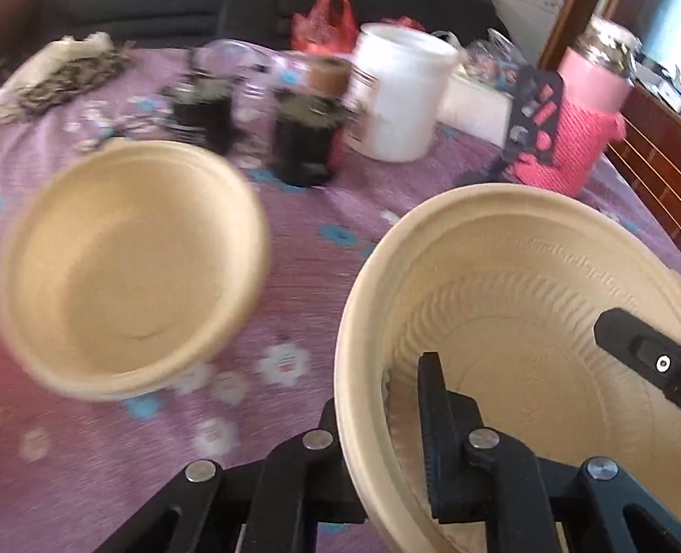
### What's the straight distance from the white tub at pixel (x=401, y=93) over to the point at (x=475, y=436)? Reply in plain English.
Straight-line distance, the white tub at pixel (x=401, y=93) to the point at (x=475, y=436): 0.270 meters.

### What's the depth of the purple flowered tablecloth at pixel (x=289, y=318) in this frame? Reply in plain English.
The distance between the lens and the purple flowered tablecloth at pixel (x=289, y=318) is 0.207 meters.

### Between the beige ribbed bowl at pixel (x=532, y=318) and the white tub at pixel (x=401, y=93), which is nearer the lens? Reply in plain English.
Between the white tub at pixel (x=401, y=93) and the beige ribbed bowl at pixel (x=532, y=318), the one more in the foreground is the beige ribbed bowl.

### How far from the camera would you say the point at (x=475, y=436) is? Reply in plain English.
Along the camera's viewing axis, the point at (x=475, y=436) is 0.077 meters out.

